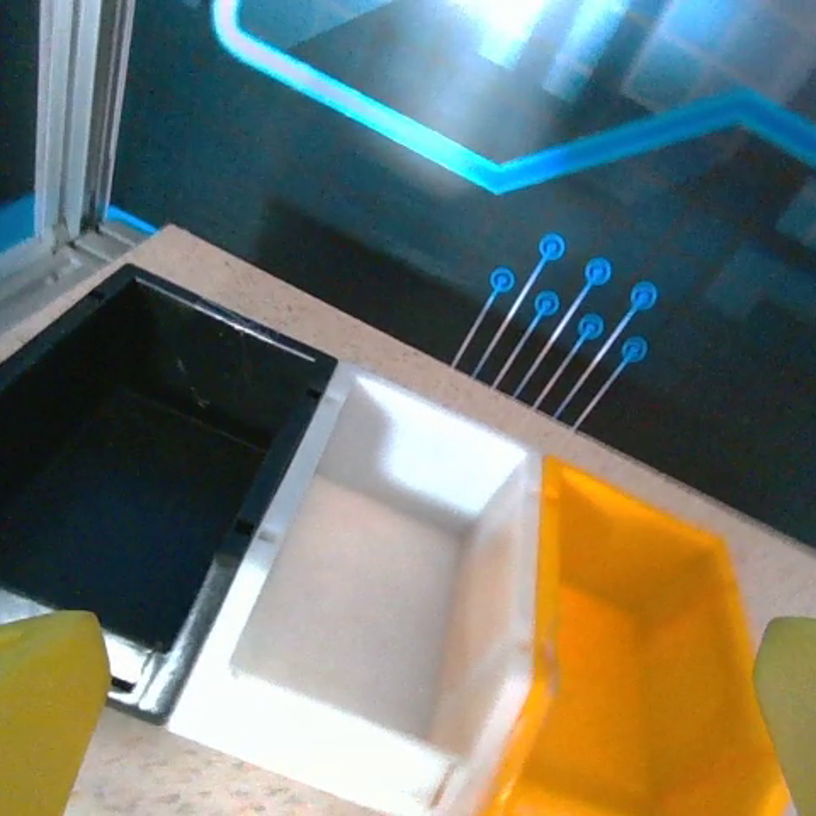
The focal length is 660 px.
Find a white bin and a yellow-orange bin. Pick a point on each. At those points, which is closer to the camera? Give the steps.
White bin: at (364, 672), depth ≈ 31.7 cm
Yellow-orange bin: at (651, 730), depth ≈ 35.1 cm
Depths: 31.7 < 35.1
Answer: white bin
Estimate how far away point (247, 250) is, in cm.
52.4
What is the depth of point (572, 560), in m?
0.392
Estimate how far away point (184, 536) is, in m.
0.329
